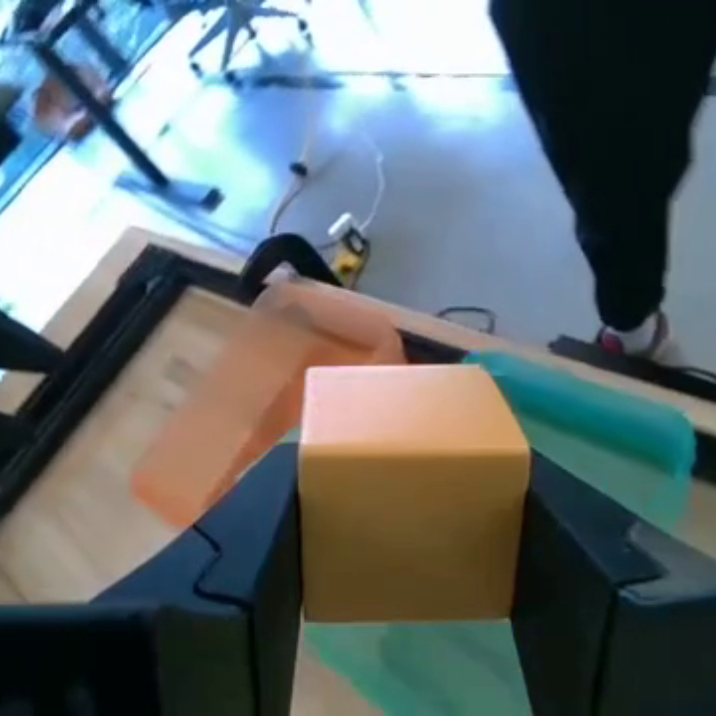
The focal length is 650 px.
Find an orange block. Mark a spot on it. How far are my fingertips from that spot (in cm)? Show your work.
Where the fingertips would meet: pixel (396, 469), depth: about 10.9 cm
Orange block: pixel (414, 456), depth: about 8.4 cm
Forward = object depth - fingertip depth = 8.4 - 10.9 = -2.5 cm
Right of the fingertips: about 0.0 cm
Down from the fingertips: about -0.6 cm
Total distance = sqrt(forward^2 + right^2 + down^2) = sqrt((-2.5)^2 + 0.0^2 + (-0.6)^2) = 2.6 cm
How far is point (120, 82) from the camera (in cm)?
353.5
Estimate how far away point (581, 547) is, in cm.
6.9
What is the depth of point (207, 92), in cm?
317.7
